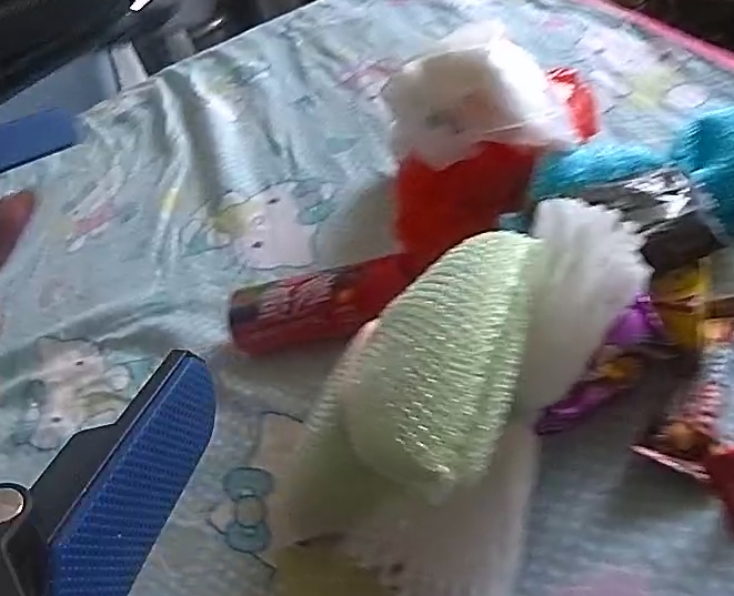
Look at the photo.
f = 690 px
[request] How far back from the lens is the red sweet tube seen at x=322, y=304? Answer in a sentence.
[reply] The image puts the red sweet tube seen at x=322, y=304 at a depth of 31.4 cm.
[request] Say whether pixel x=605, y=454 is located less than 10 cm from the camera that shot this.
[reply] No
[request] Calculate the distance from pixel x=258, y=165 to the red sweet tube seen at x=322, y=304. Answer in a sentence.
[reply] The actual distance between pixel x=258, y=165 and the red sweet tube seen at x=322, y=304 is close to 21.2 cm.
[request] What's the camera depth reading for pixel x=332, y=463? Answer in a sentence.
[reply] Pixel x=332, y=463 appears at a camera distance of 22.1 cm.
